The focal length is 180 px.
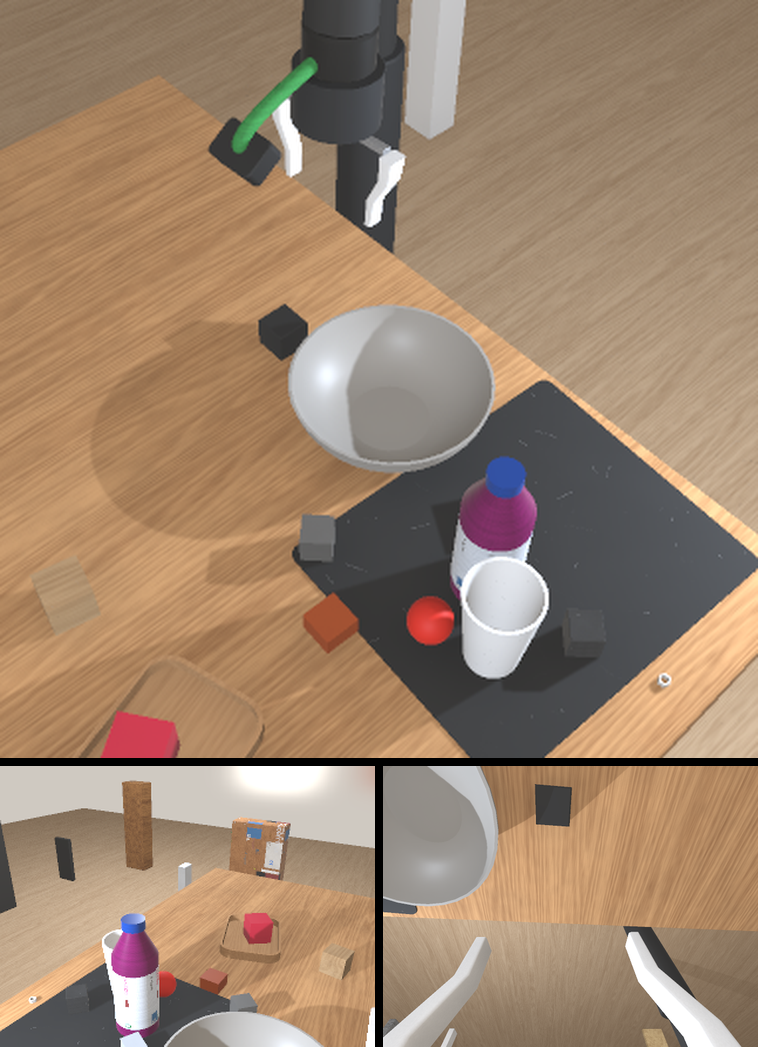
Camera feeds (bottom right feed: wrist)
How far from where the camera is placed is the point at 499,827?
0.23 metres

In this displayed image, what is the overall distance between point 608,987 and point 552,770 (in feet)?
6.05

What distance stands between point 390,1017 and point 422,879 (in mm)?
2674

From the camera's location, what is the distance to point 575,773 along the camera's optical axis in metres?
0.20

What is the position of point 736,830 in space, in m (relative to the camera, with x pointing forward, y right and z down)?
(0.235, 0.213, -0.098)

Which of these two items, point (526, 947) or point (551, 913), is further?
point (526, 947)

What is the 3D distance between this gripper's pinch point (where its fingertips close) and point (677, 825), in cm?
21.5

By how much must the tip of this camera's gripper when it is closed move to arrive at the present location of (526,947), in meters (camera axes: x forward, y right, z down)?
(1.298, -0.332, 0.291)

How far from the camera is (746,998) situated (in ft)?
6.30

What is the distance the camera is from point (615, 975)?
64.99 inches

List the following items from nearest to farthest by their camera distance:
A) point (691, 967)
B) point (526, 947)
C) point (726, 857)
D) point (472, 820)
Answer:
point (472, 820) → point (726, 857) → point (526, 947) → point (691, 967)

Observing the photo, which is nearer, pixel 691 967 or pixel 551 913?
pixel 551 913

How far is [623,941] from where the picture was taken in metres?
1.43

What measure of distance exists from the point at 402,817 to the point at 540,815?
0.17m

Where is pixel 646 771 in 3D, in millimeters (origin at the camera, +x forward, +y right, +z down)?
(199, 83, -147)

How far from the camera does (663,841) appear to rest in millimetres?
240

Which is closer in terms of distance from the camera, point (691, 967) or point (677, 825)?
point (677, 825)

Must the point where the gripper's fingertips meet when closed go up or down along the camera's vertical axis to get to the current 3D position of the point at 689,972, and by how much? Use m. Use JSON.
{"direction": "down", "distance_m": 0.577}

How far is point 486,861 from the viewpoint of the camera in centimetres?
20.7

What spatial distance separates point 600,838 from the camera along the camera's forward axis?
0.24 metres

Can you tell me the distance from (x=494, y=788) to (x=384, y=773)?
0.11 metres

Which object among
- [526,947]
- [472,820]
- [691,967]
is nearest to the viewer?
[472,820]

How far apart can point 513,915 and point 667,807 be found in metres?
0.26

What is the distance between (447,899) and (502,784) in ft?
0.47

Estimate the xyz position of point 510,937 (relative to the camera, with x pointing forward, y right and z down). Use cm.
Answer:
(137.0, -44.8, 22.9)

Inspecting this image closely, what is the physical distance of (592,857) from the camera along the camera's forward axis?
0.816ft

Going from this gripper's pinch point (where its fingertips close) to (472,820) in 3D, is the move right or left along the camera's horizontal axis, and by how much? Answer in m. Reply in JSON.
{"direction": "left", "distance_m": 0.106}
